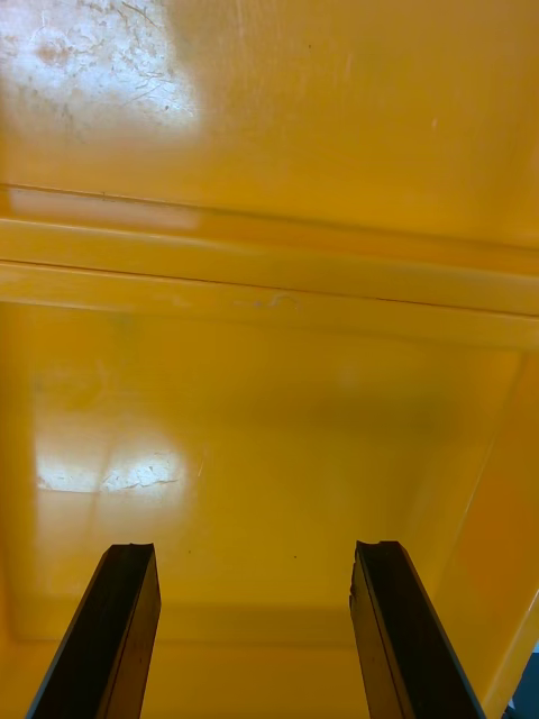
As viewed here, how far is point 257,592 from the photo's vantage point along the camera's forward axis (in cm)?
30.5

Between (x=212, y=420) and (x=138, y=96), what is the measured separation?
0.546 ft

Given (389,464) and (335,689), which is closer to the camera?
(389,464)

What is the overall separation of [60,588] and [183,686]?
0.371 ft

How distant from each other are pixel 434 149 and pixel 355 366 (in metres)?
0.12

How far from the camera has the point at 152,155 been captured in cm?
20.1

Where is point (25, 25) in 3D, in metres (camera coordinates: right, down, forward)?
(-0.097, -0.134, 0.181)

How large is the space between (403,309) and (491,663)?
9.34 inches

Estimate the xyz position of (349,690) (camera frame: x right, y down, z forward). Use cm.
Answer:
(6.6, 24.9, 31.8)

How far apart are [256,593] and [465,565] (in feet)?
0.46

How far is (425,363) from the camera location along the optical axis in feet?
0.81

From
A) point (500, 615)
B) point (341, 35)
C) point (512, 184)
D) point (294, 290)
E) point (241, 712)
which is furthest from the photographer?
point (241, 712)

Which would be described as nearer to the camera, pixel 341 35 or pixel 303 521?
pixel 341 35

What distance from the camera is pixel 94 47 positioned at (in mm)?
185

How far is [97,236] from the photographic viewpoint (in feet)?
0.50

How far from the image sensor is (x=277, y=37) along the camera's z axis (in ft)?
0.61

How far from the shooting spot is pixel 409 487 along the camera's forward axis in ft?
0.92

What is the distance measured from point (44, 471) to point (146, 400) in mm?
79

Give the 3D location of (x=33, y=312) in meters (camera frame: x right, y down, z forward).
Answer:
(-0.116, -0.018, 0.225)

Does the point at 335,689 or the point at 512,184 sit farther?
the point at 335,689

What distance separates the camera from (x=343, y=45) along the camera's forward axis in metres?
0.19

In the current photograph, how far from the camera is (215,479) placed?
0.27 m

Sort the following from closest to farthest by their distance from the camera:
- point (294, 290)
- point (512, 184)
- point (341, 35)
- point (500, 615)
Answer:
point (294, 290) < point (341, 35) < point (512, 184) < point (500, 615)
